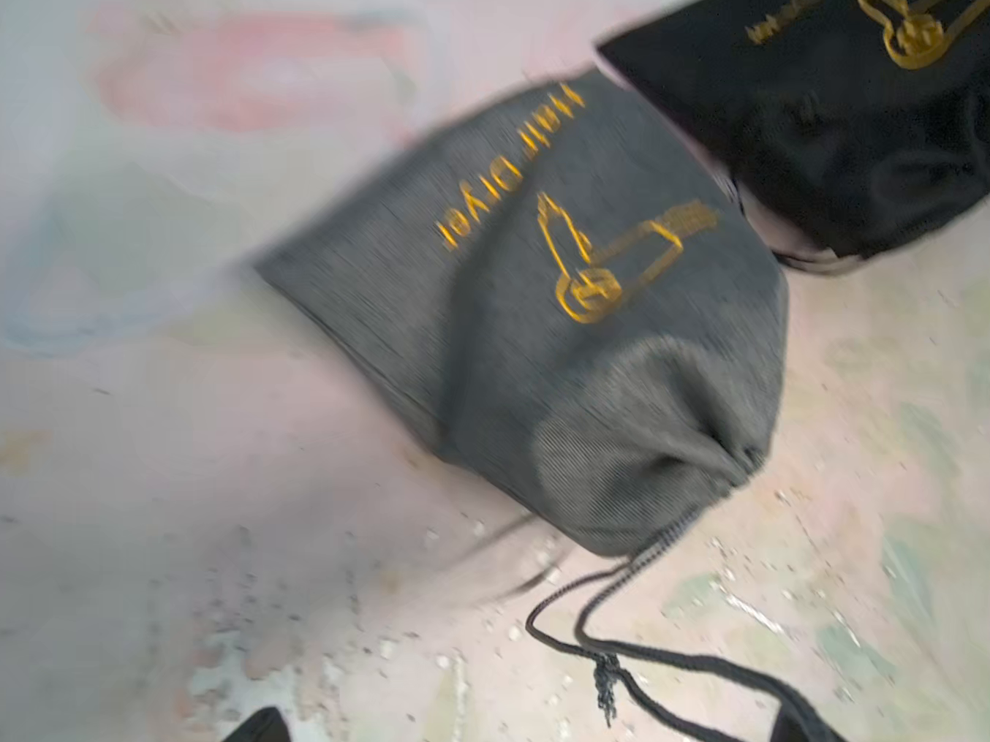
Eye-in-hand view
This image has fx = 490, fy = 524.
Estimate the real-world distance between the grey bag at (541, 281) and the black bag at (848, 77). In metres, please.
Answer: I get 0.191 m.
Which is closer to the camera if you compare the black bag at (848, 77) and the grey bag at (541, 281)?
Answer: The grey bag.
Can I get the width of the grey bag at (541, 281), in metres?
Answer: That'd be about 0.208 m.
